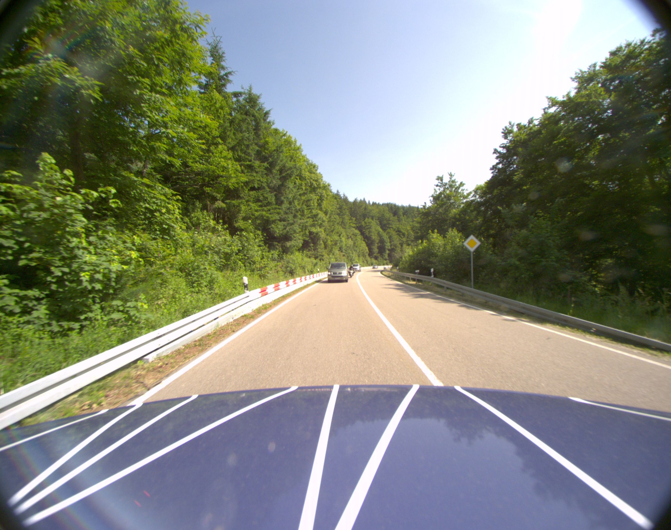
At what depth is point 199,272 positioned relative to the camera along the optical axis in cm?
893

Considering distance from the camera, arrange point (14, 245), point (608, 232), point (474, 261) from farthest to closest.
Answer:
point (474, 261)
point (608, 232)
point (14, 245)

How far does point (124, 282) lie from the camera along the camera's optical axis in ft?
18.1

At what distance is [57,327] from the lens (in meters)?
4.44

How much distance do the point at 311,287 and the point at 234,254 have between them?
22.9 ft

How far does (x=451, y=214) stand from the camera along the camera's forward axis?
5139 centimetres

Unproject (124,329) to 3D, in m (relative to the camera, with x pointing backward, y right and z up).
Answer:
(-5.06, -4.55, -1.33)

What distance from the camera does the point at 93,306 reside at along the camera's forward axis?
16.7 feet

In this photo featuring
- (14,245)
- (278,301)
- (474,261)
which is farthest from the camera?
(474,261)

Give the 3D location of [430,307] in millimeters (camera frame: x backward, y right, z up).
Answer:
(-9116, 3613, -1531)

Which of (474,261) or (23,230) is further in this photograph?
(474,261)

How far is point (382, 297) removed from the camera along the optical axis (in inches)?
469

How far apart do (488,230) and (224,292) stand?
34.4 meters

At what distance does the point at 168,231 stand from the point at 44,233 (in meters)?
5.22

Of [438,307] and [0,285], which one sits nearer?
[0,285]

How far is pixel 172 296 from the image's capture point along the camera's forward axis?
7.66 metres

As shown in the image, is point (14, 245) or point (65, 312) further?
point (65, 312)

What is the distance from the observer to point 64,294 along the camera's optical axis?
15.3 feet

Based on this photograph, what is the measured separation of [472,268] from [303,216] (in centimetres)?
1958

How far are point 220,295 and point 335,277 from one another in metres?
12.8

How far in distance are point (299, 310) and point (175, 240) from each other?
554 cm

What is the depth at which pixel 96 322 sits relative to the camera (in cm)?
514

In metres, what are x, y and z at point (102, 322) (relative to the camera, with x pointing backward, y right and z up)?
(-5.20, -5.16, -1.20)
